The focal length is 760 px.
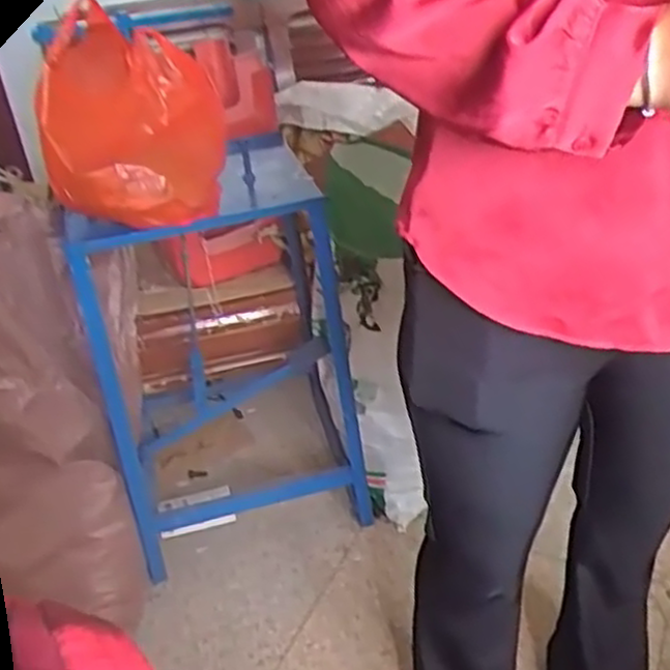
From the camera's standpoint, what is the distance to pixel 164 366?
1963 millimetres

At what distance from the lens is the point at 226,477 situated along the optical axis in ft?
6.30

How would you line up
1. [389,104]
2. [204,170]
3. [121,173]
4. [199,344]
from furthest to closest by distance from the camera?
[389,104], [199,344], [204,170], [121,173]

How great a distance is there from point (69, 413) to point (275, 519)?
0.58m

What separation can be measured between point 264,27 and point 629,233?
7.441 ft

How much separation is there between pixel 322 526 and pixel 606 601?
0.74 m

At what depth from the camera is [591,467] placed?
91.4cm

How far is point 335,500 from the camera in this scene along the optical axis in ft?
5.70

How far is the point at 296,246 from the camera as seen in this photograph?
205.4cm

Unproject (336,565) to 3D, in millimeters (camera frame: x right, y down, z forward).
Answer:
(2, 474, 1576)

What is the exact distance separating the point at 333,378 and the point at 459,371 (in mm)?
1029

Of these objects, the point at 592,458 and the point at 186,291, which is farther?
the point at 186,291

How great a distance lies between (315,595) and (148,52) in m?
1.05

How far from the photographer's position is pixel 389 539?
161.2cm

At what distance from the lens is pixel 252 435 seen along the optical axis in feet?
6.69

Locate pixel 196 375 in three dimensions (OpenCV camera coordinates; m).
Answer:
(-0.361, 0.105, 1.987)

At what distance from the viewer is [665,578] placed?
145.6cm

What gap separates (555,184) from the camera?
560 mm

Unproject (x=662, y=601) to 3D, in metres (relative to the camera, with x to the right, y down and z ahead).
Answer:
(0.604, 0.491, 1.412)

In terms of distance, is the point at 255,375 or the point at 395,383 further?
the point at 255,375

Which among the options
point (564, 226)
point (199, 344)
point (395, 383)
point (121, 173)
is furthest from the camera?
point (199, 344)

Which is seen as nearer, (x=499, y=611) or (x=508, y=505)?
(x=508, y=505)

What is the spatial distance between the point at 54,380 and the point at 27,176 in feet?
3.78
